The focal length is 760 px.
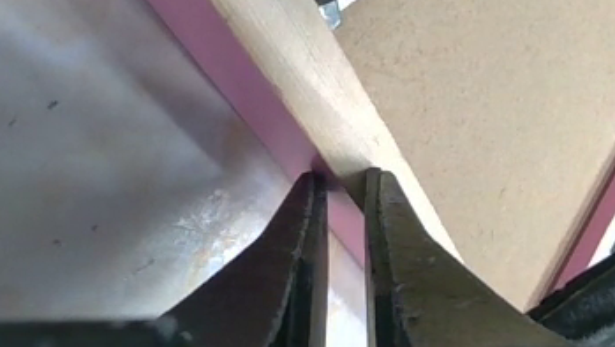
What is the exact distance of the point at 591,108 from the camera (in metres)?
0.257

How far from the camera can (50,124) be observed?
0.381 ft

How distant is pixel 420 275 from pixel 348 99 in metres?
0.047

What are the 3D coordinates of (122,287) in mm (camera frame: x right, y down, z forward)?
(-32, 20, 139)

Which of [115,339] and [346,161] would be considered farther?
[346,161]

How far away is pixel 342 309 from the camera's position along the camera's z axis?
19.5 cm

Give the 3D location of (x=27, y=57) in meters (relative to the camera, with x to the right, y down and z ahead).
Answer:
(-0.040, -0.017, 0.109)

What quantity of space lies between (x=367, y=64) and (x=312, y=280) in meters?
0.062

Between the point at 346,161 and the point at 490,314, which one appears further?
the point at 346,161

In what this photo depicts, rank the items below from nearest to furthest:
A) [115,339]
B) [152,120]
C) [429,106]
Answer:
1. [115,339]
2. [152,120]
3. [429,106]

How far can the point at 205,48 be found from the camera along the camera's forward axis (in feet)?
0.403

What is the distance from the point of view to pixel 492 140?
209 millimetres

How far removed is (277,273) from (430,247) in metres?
0.023

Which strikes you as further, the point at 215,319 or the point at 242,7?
the point at 242,7

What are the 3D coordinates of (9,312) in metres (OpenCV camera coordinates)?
(-0.046, 0.021, 0.123)

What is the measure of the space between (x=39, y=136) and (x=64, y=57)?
0.041 feet

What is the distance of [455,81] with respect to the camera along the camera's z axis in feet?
0.607

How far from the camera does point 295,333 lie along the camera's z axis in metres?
0.094

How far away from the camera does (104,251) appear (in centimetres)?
13.3

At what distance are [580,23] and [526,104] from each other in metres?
0.035

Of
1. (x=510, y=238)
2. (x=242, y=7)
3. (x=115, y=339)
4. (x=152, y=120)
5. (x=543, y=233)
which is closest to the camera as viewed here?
(x=115, y=339)

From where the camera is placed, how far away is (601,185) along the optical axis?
0.289 m
